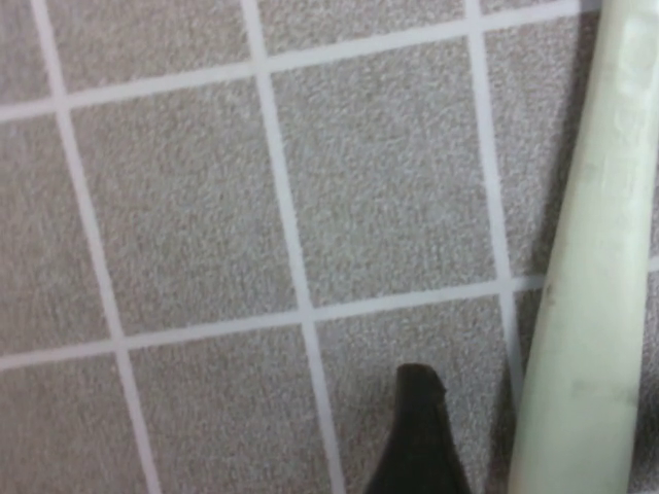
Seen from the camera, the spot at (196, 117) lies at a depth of 4.7 in.
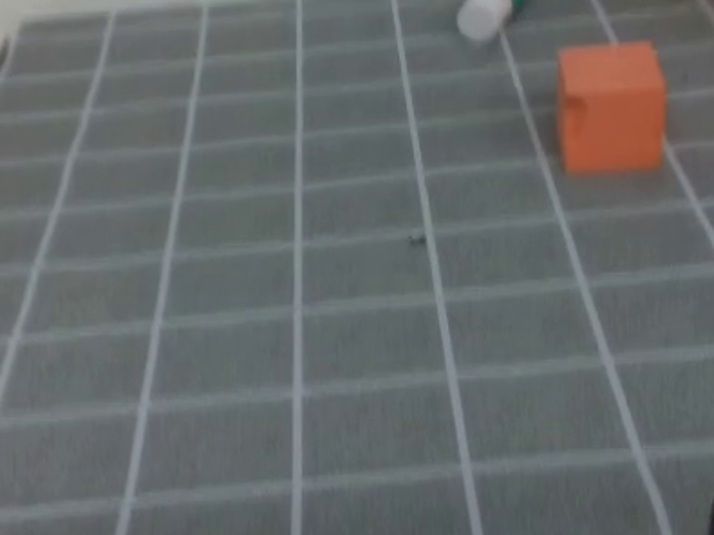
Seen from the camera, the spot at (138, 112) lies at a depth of 18.0 in.
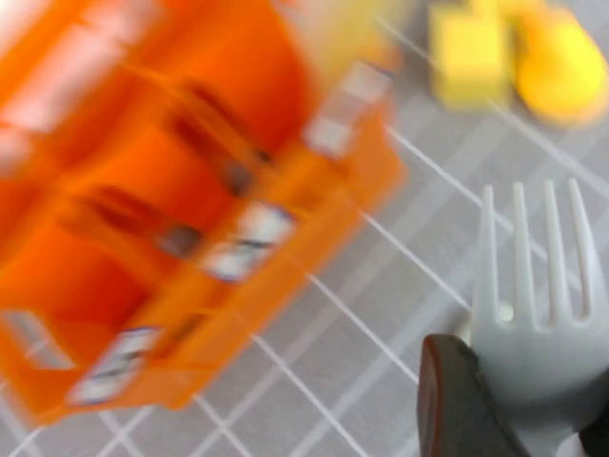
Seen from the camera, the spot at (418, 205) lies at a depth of 13.5 in.
